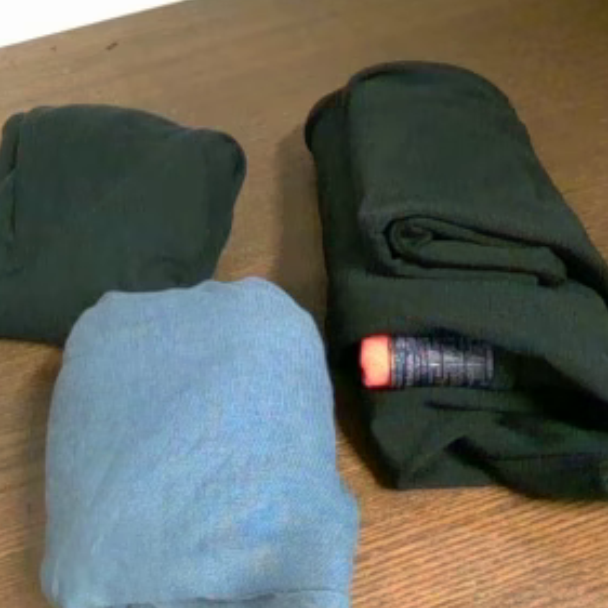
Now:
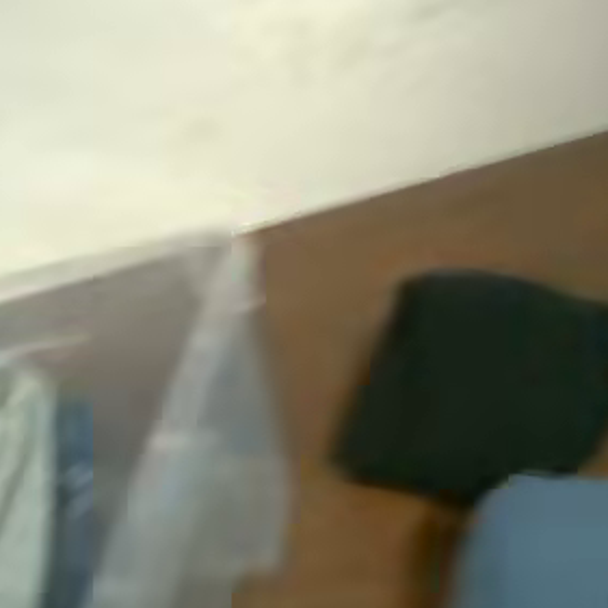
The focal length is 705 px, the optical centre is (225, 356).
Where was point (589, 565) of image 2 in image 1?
[164, 366]
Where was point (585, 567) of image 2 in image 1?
[160, 369]
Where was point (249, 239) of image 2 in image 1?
out of view
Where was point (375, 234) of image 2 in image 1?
[5, 85]
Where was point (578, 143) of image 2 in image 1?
out of view
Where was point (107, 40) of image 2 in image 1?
out of view
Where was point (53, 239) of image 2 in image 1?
out of view
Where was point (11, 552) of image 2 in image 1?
out of view
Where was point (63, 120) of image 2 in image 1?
out of view
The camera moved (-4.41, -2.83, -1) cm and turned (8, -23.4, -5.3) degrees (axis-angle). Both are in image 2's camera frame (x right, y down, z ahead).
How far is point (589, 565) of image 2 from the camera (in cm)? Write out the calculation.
In image 1: (164, 366)
Lens distortion: small
Corrected for the turn = (164, 366) rotated by (-8, 23.4, 5.3) degrees = (456, 478)
Disparity in x = 456 − 589 = -133 px
Pixels from centre = 456 − 225 = 231 px
Depth = (focal length × move right − pixels from centre × move ahead) / disparity = (705 × (-4.41) − 231 × (-1)) / (-133) = (-3109.05 − (-231)) / (-133) = -2878.05 / (-133) = 21.6 cm
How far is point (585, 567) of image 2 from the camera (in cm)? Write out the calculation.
In image 1: (160, 369)
Lens distortion: small
Corrected for the turn = (160, 369) rotated by (-8, 23.4, 5.3) degrees = (451, 480)
Disparity in x = 451 − 585 = -134 px
Pixels from centre = 451 − 225 = 226 px
Depth = (focal length × move right − pixels from centre × move ahead) / disparity = (705 × (-4.41) − 226 × (-1)) / (-134) = (-3109.05 − (-226)) / (-134) = -2883.05 / (-134) = 21.5 cm
